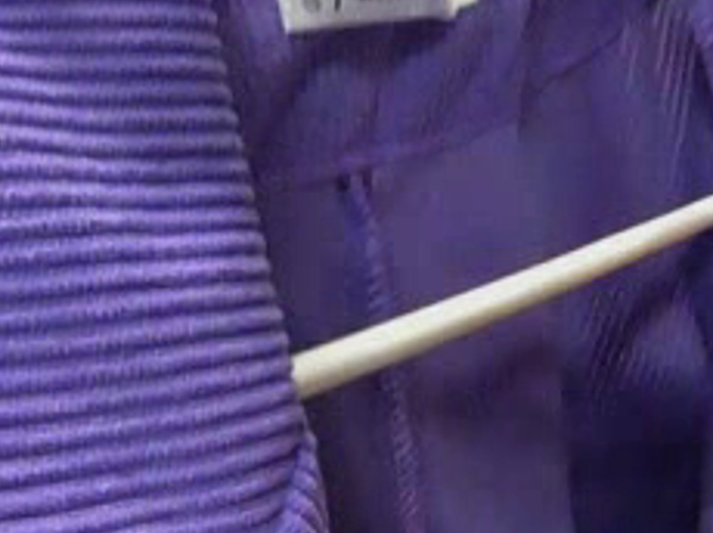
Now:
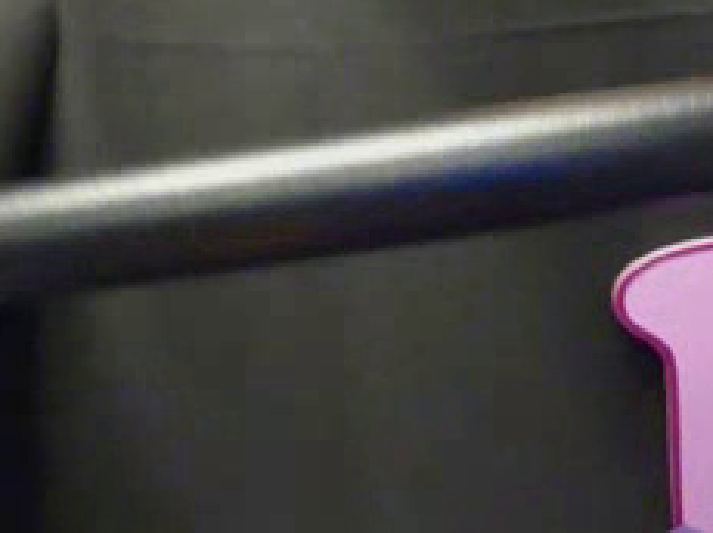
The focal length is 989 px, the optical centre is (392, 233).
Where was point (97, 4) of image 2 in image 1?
out of view
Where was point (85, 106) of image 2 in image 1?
out of view
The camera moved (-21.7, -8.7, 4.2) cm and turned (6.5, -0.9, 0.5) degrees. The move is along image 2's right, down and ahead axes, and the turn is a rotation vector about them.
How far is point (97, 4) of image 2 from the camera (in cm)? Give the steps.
Same point in image 1: out of view, so can't triangulate
Estimated depth ≈ 48.3 cm
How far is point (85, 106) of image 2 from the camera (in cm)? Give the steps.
Same point in image 1: out of view, so can't triangulate
Estimated depth ≈ 47.5 cm
